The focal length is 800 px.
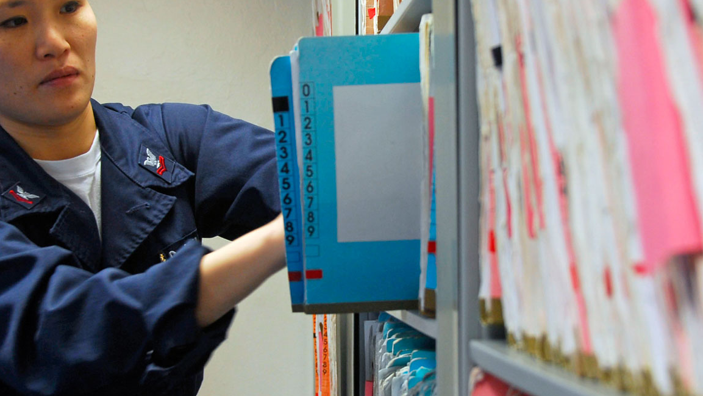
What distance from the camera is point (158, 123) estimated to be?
1487mm

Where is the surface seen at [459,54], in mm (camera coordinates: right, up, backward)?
(102, 136, -740)

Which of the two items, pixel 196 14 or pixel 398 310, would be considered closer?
pixel 398 310

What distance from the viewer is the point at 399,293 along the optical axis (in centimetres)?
90

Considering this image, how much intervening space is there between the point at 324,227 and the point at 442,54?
23 centimetres

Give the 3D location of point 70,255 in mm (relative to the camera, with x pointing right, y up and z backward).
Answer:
(-360, -73, -1059)

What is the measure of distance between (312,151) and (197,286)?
0.23 m

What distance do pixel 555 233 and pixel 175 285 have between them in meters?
0.52

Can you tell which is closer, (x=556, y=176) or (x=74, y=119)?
(x=556, y=176)

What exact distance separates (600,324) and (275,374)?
2347 mm

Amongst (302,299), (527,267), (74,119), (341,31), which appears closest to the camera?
(527,267)

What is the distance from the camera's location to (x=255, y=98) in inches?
110

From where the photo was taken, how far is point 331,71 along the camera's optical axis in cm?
84

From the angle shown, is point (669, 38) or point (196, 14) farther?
point (196, 14)

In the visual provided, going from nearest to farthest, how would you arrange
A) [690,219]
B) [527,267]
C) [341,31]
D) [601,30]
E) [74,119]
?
[690,219]
[601,30]
[527,267]
[74,119]
[341,31]

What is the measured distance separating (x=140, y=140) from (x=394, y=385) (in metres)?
0.65

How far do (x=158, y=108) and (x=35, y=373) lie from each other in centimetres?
66

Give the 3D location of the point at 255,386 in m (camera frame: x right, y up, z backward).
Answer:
(-0.32, -0.63, -2.76)

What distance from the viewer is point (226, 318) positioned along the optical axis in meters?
1.01

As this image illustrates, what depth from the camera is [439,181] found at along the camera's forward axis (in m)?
0.79

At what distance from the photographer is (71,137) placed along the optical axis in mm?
1391

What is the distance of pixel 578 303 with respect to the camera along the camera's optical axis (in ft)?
1.79

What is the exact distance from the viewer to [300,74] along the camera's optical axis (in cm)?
83
